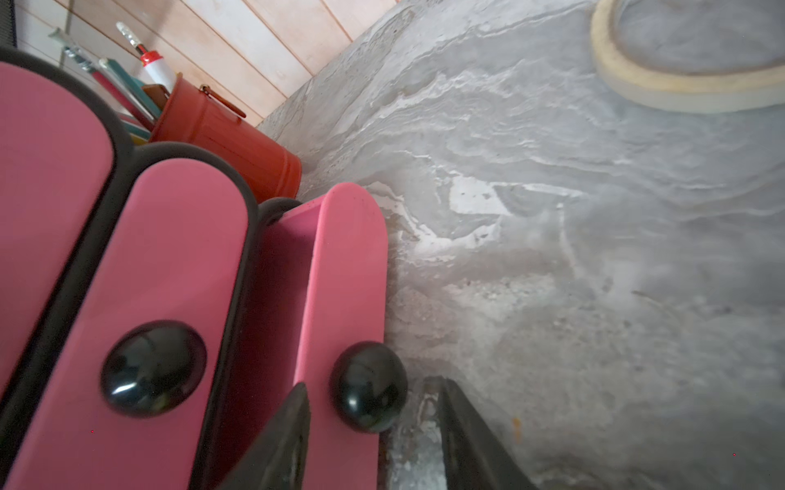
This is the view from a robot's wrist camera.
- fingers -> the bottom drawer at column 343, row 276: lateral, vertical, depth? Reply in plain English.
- To get to the bottom drawer: 1.7 cm to the left, 1.6 cm up and 4.7 cm forward.
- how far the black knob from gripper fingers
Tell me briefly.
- Close to 0.7 cm.
